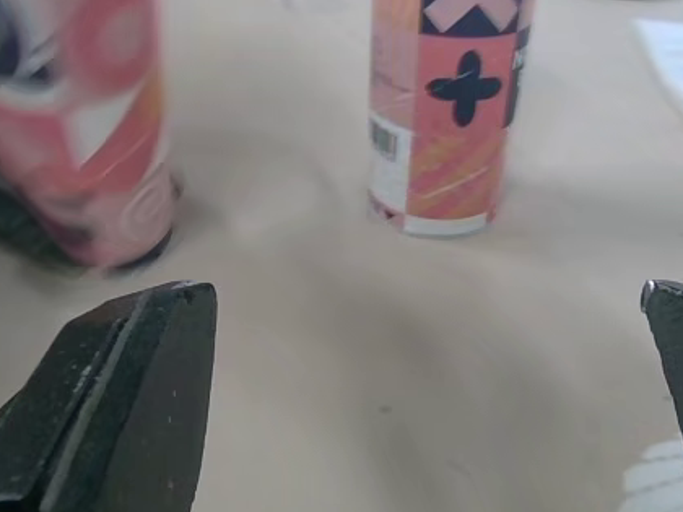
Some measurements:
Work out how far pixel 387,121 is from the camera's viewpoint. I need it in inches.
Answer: 10.9
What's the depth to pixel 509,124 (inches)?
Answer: 10.6
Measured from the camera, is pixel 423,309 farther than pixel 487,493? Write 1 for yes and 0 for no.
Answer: 1
